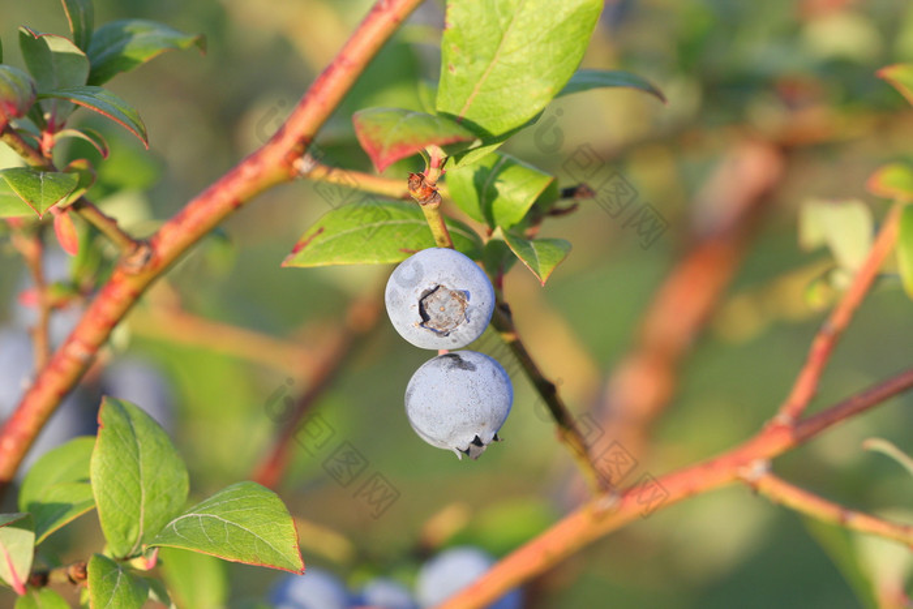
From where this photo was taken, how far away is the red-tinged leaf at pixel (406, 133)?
approx. 16.7 cm
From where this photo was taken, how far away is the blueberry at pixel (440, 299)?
approx. 17.5 cm
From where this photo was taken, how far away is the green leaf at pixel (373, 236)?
approx. 18.3 cm
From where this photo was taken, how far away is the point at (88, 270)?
approx. 25.7 cm
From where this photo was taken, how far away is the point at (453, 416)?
approx. 18.4 cm
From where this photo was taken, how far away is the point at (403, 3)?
approx. 18.8 cm
